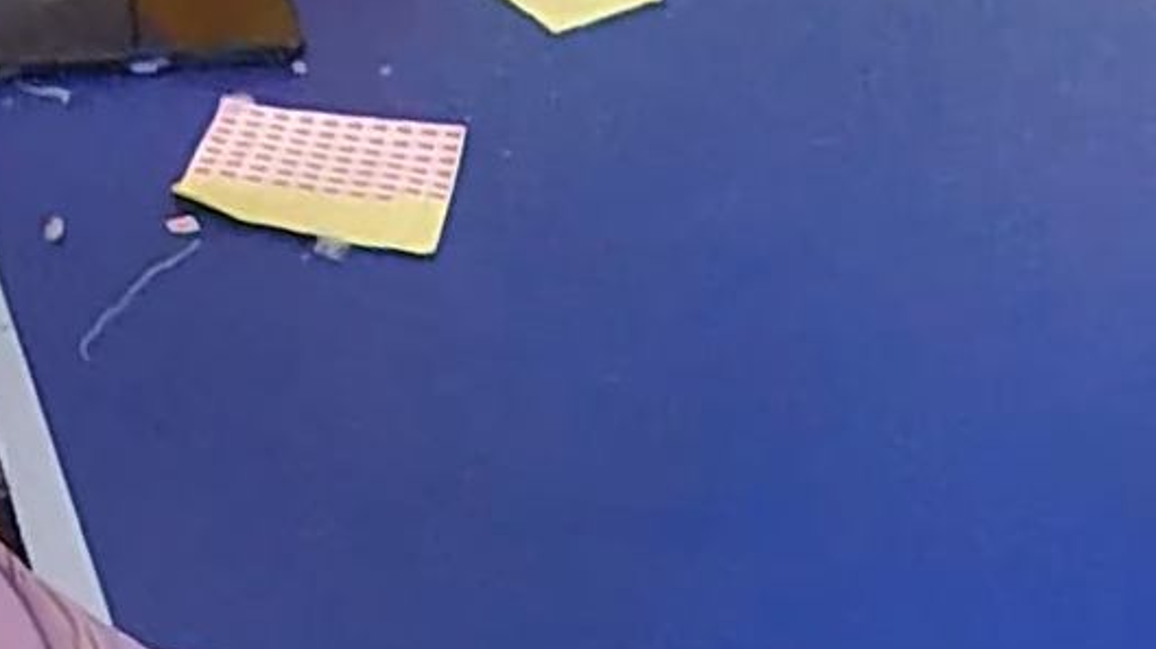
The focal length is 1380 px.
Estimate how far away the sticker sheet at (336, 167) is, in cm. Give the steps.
Endpoints: (190, 156), (454, 196)
Actual size ≈ 12.2 cm
Size in the image = √((454 − 190)² + (196 − 156)²) = 267 px
Depth = focal length × actual size / size in the image = 1380 × 12.2 / 267 = 63.1 cm
